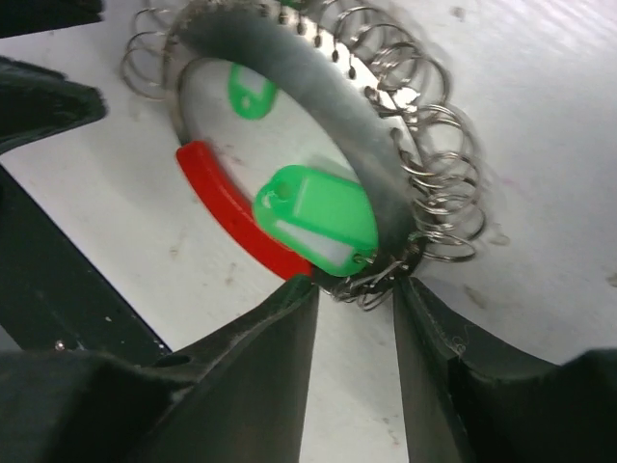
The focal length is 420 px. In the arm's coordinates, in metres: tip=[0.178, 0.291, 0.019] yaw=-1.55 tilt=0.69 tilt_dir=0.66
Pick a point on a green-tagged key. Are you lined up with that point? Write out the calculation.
Green-tagged key: pixel (312, 212)
Where the gripper would land, going straight down: (364, 272)
Gap right in the image ≈ -0.018 m
Gap up in the image ≈ 0.023 m
Image right, in the arm's axes = (cos(yaw), sin(yaw)) = (cos(-1.55), sin(-1.55)) = (0.021, -1.000)
Image up, in the arm's axes = (-sin(yaw), cos(yaw)) = (1.000, 0.021)
Move = gap right × image right + gap up × image up = -0.018 × (0.021, -1.000) + 0.023 × (1.000, 0.021) = (0.023, 0.018) m
Target = tip + move = (0.178, 0.291) + (0.023, 0.018) = (0.201, 0.309) m
Distance to move = √(0.023² + 0.018²) = 0.029 m
Lined up (within 0.02 m)? 0.029 ≥ 0.02, so no
